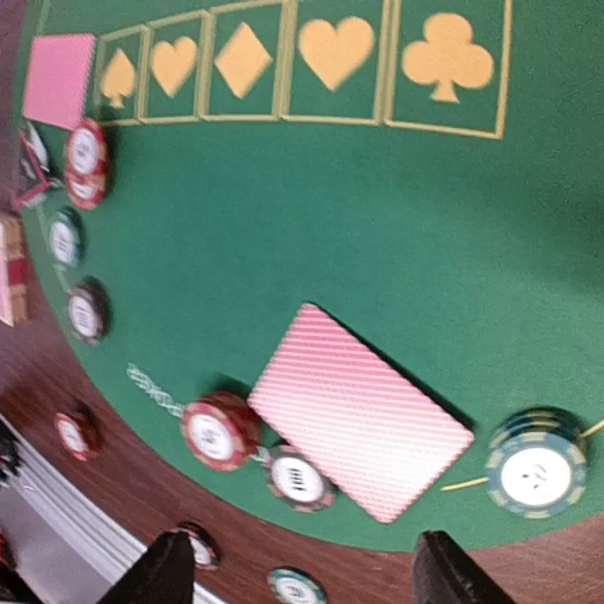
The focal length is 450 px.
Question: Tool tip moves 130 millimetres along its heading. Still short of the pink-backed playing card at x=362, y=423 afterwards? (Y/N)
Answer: N

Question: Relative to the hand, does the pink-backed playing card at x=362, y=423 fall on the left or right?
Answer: The answer is right.

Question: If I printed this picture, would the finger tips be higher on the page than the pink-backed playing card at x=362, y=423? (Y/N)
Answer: N.

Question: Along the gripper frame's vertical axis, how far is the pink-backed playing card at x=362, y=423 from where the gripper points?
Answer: It's 30 millimetres down in the gripper's frame.

